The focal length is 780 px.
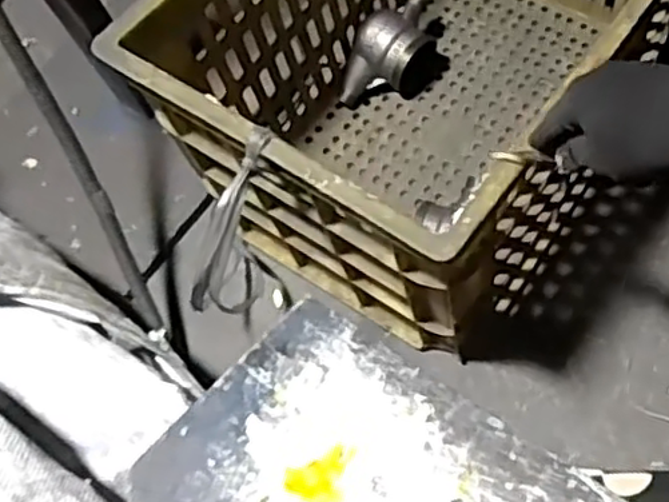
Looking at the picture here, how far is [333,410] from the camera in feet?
1.188

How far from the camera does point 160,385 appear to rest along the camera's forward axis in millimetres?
649

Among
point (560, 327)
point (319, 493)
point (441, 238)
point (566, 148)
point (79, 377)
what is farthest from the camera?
point (560, 327)

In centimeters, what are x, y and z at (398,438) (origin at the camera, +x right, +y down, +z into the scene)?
(3.0, 8.2, 35.4)

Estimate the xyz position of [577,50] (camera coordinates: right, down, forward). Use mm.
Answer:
(311, -258, 942)

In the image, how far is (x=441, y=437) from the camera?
354 millimetres

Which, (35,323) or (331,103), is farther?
(331,103)

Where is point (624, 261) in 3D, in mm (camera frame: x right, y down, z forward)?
(329, 13, 845)

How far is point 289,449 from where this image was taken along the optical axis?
1.146ft

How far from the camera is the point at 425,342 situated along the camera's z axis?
82.2cm

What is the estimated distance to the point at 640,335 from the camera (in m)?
0.777

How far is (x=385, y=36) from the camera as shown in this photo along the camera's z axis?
0.911 m

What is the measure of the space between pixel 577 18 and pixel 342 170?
37.5 cm

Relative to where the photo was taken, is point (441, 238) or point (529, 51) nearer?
point (441, 238)

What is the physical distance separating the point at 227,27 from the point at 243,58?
0.179ft

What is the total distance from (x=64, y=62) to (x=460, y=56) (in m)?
0.499

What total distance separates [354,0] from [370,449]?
69.1 centimetres

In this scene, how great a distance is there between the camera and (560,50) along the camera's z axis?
0.947 metres

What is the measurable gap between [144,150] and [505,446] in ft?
2.349

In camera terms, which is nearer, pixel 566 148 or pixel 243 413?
pixel 243 413

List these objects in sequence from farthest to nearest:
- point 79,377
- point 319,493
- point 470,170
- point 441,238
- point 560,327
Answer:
point 470,170 > point 560,327 > point 79,377 > point 441,238 > point 319,493

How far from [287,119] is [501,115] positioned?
257 mm

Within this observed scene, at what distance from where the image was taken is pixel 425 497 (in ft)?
1.104
